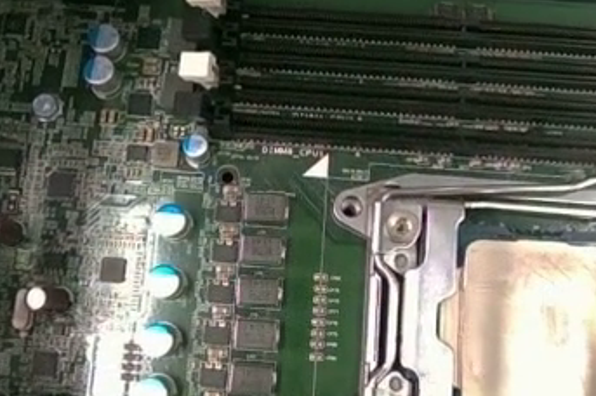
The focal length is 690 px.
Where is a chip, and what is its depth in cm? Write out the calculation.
Position in the image: (254, 336)
Opposite edges: (233, 334), (278, 334)
Apparent size = 278 - 233 = 45 px
True size ~ 1.1 cm
Depth = focal length * true size / apparent size = 690 * 1.1 / 45 = 16.9 cm
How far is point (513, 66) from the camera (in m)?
0.183
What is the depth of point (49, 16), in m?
0.189
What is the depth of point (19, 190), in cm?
17.8
